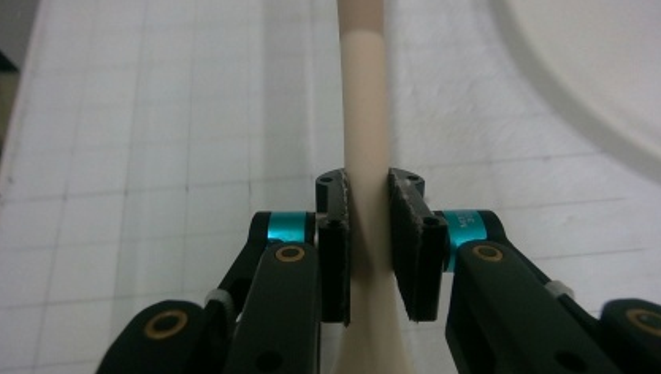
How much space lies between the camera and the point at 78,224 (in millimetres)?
128

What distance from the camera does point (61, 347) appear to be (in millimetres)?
114

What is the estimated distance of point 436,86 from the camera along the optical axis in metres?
0.149

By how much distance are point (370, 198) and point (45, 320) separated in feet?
0.388

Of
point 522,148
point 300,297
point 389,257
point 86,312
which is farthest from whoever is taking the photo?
point 522,148

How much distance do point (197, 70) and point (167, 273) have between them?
8.7 centimetres

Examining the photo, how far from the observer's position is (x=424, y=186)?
95 millimetres

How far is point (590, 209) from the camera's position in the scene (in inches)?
5.16

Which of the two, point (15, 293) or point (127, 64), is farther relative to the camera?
point (127, 64)

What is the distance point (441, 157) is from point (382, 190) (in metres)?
0.050

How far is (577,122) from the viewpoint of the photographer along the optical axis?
139 millimetres

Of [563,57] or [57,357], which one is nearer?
[57,357]

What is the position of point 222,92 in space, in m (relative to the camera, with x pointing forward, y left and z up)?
(0.147, 0.046, 0.040)

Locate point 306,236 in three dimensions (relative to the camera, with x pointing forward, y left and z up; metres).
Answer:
(0.082, 0.006, -0.012)

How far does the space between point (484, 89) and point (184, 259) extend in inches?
5.49

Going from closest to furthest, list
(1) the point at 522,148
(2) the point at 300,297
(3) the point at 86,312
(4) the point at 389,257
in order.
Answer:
1. (2) the point at 300,297
2. (4) the point at 389,257
3. (3) the point at 86,312
4. (1) the point at 522,148

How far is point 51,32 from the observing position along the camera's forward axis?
0.517ft

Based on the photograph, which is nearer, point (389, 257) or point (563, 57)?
point (389, 257)

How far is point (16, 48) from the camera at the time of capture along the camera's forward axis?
0.506 feet

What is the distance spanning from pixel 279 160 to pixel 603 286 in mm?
127

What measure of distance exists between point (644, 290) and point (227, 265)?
14.9 centimetres

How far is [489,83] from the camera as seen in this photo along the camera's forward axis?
15.0 centimetres

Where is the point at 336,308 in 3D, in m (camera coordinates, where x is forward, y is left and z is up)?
(0.077, -0.001, -0.027)
